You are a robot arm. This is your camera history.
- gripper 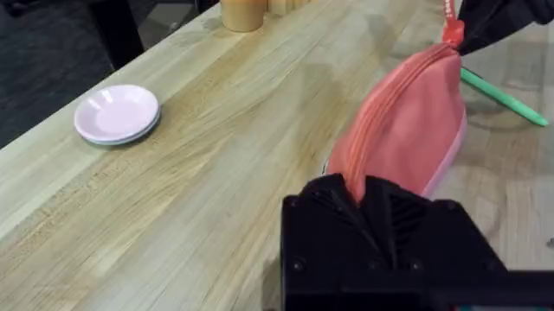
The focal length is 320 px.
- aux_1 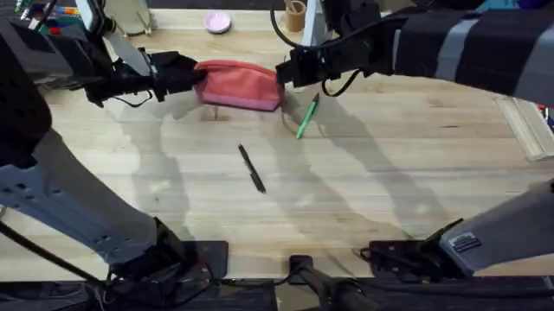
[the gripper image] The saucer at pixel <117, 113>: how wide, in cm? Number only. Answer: 8.2
